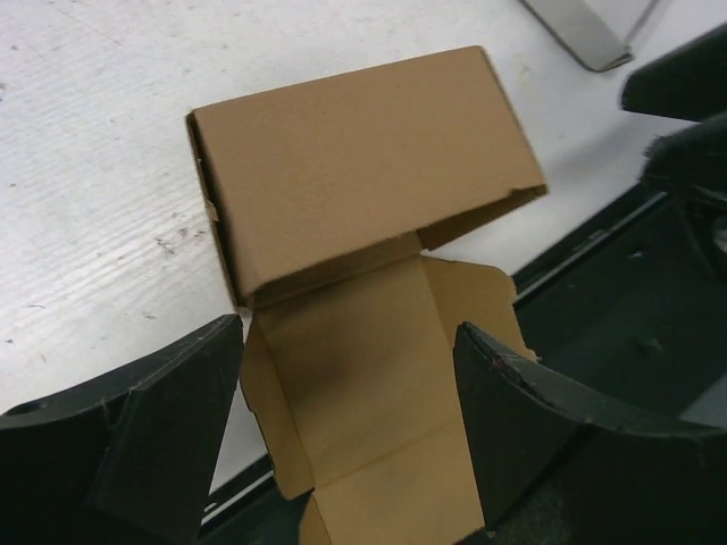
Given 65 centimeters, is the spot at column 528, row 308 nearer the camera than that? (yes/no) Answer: Yes
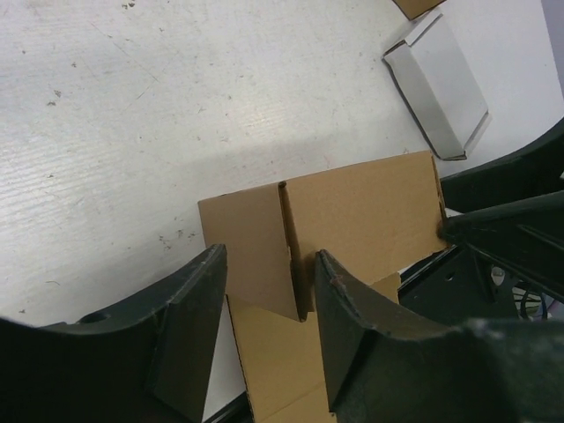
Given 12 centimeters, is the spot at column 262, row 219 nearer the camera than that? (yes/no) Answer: No
